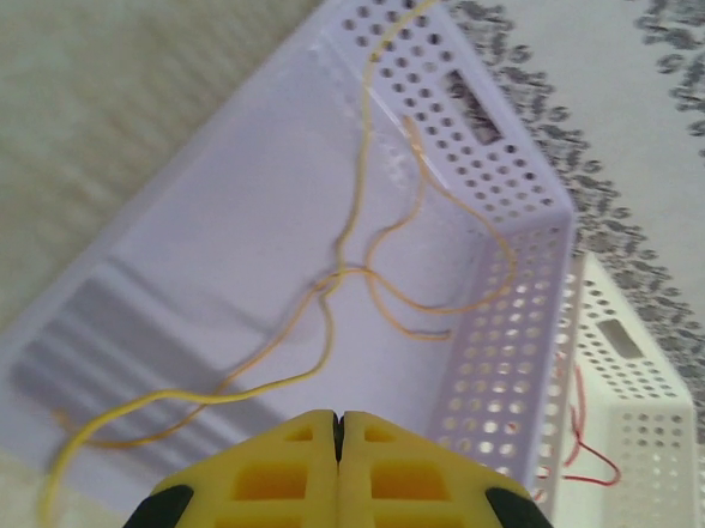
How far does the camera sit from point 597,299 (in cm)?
42.9

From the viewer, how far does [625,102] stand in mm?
354

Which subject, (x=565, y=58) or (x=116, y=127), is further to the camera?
(x=565, y=58)

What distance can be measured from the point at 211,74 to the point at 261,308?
0.144 metres

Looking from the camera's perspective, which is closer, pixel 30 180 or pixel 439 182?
pixel 30 180

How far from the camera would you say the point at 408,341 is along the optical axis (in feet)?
1.118

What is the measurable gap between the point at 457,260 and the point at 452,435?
0.148m

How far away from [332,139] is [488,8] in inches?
5.68

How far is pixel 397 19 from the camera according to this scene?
0.319m

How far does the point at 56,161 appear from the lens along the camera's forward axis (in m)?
0.212

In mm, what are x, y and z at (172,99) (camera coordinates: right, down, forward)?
(-101, -92, 259)

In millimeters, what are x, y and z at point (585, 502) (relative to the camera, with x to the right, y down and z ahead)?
(227, 232, 463)

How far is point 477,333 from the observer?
14.28 inches

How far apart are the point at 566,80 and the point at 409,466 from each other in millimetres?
363

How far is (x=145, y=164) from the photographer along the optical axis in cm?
24.1

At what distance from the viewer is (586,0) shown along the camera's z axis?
312mm

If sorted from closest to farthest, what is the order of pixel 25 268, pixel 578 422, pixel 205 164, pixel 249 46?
pixel 25 268 → pixel 205 164 → pixel 249 46 → pixel 578 422

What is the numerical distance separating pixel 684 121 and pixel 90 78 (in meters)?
0.393

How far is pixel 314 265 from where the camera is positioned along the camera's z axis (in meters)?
0.298

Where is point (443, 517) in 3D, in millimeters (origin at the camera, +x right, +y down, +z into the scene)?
(11, 32, 59)

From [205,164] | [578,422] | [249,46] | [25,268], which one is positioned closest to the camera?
[25,268]

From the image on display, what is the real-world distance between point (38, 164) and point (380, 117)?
0.240 m

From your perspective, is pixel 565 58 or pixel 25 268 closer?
pixel 25 268
